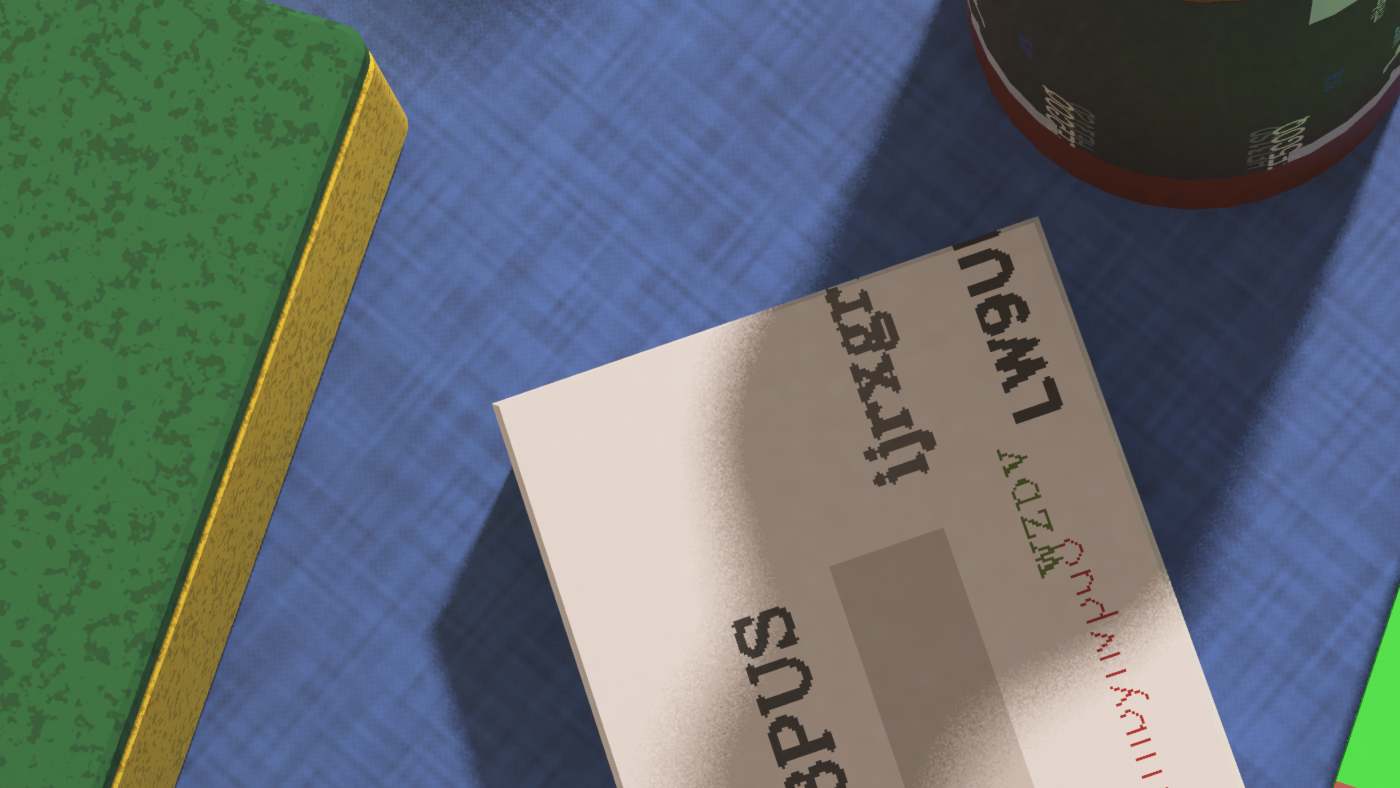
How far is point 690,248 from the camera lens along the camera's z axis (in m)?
0.563

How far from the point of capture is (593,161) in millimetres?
567

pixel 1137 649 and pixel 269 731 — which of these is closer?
pixel 1137 649

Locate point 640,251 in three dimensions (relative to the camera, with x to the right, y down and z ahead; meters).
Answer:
(-0.008, -0.019, 0.563)

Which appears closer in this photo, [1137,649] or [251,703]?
[1137,649]

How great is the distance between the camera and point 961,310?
0.528 m

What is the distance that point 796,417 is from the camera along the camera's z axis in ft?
1.730

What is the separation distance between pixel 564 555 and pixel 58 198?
7.7cm

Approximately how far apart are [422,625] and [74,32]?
0.289ft

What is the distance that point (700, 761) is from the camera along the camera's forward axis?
1.704 ft

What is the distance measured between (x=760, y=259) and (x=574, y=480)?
0.163 feet

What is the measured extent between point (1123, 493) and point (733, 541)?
0.048 m

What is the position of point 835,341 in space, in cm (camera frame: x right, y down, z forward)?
(1.7, -0.6, 52.9)

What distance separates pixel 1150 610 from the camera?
0.518m

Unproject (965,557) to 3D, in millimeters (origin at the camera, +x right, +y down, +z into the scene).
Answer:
(32, 20, 522)

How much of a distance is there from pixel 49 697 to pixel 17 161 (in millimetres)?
68

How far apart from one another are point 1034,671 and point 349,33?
116 millimetres

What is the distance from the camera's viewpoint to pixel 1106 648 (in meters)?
0.518

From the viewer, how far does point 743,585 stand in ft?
1.717

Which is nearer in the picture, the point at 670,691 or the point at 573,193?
the point at 670,691

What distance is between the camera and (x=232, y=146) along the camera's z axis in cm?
53.2
